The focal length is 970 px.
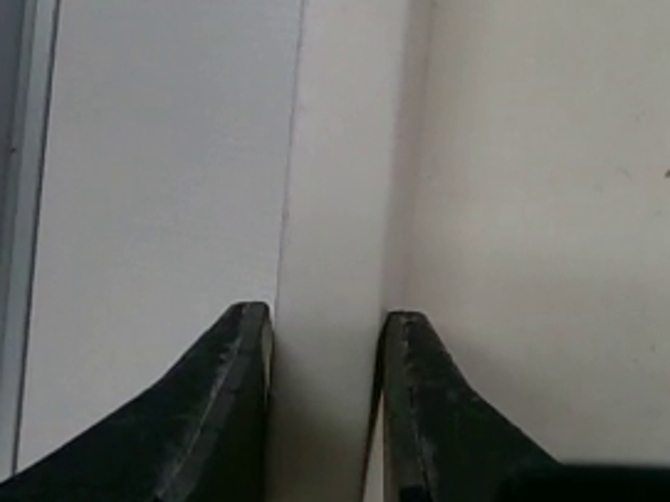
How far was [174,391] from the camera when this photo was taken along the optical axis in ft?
0.35

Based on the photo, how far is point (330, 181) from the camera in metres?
0.13

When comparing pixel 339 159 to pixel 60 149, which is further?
pixel 60 149

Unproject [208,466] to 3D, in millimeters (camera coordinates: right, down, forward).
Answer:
(-11, 19, 87)

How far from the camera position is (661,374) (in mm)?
159

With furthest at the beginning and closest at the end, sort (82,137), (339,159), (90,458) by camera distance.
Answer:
(82,137)
(339,159)
(90,458)

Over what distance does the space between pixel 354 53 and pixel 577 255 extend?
5.4 centimetres

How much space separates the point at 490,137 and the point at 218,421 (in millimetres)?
78

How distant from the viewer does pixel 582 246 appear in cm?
15.8

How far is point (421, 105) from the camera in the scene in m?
0.15

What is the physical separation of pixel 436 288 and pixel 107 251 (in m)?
0.30

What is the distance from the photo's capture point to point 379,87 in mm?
130

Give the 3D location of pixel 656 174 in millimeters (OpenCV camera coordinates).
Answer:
(52, -13, 156)

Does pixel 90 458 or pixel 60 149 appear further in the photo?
pixel 60 149

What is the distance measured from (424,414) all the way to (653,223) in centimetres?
7.4

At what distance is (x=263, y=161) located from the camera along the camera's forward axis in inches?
16.34

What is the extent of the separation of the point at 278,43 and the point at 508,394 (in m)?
0.28

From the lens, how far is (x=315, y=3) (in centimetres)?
12.9

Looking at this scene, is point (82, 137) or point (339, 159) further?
point (82, 137)

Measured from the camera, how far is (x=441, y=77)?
0.16 m

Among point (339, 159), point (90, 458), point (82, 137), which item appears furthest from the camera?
point (82, 137)

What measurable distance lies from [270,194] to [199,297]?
56mm

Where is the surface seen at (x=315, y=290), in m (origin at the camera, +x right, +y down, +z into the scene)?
(-0.003, 0.005, 0.132)
